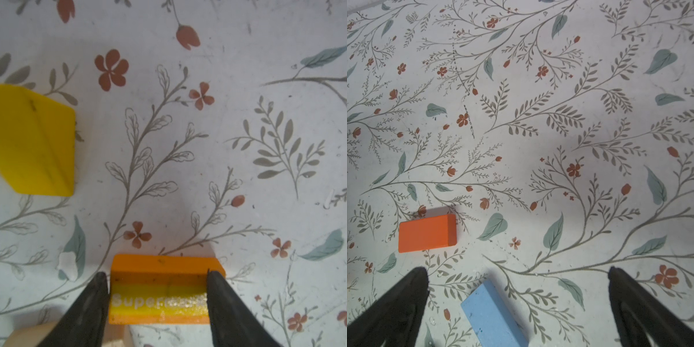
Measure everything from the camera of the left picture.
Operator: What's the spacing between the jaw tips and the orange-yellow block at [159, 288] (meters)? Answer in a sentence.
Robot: Measured at the fingertips, my distance to the orange-yellow block at [159, 288] is 0.004 m.
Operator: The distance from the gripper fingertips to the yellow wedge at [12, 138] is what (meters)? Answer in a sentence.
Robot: Right now, the yellow wedge at [12, 138] is 0.084 m from the gripper tips.
